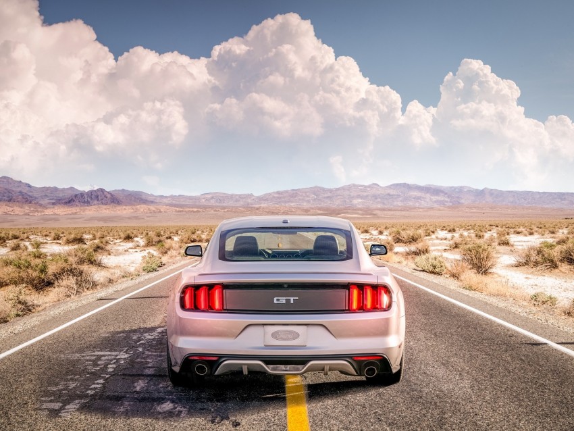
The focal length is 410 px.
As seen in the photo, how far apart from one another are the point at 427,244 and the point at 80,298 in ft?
53.4

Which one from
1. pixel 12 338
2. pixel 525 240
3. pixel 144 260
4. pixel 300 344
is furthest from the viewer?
pixel 525 240

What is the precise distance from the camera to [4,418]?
3.19m

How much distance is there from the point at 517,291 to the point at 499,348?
6.30 metres

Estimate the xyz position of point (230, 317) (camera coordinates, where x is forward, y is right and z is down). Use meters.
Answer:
(3.14, -0.44, 0.78)

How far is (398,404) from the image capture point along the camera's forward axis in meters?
3.33

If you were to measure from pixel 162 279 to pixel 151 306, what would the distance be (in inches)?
155

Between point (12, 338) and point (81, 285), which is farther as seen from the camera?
point (81, 285)

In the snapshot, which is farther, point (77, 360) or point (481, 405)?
point (77, 360)

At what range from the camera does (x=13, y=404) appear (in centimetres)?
343

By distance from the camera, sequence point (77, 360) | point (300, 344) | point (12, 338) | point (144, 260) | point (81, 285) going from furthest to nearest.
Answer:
point (144, 260)
point (81, 285)
point (12, 338)
point (77, 360)
point (300, 344)

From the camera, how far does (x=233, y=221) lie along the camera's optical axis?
15.7ft

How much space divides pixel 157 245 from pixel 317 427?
2443 centimetres

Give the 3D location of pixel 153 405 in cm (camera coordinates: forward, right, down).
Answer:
(331, -109, 155)

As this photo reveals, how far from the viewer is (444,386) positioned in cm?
373

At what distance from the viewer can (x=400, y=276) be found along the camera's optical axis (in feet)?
39.1

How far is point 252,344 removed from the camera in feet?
10.2

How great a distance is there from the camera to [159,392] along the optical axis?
3.57 meters

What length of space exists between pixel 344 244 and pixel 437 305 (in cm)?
205

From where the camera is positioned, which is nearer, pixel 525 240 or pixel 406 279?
pixel 406 279

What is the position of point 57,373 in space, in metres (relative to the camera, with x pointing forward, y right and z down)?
(4.12, -2.33, 1.61)

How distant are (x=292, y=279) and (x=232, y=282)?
0.47 metres

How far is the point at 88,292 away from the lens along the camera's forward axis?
10.3 metres
